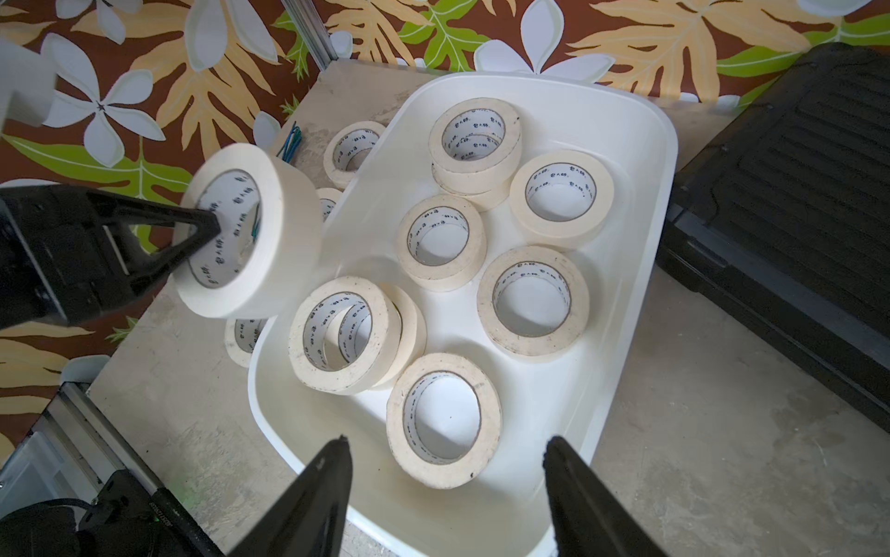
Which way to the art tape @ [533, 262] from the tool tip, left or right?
right
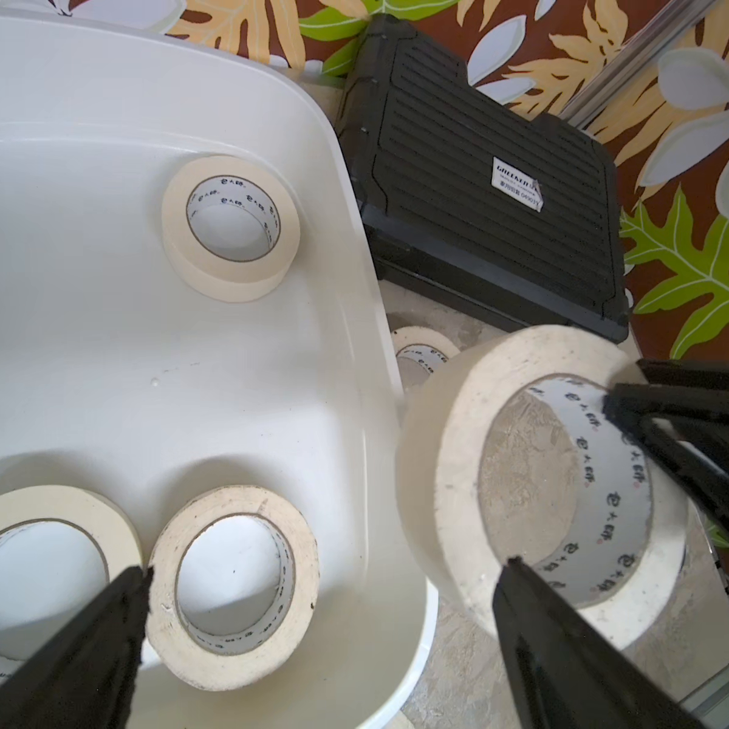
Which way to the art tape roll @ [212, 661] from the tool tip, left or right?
left
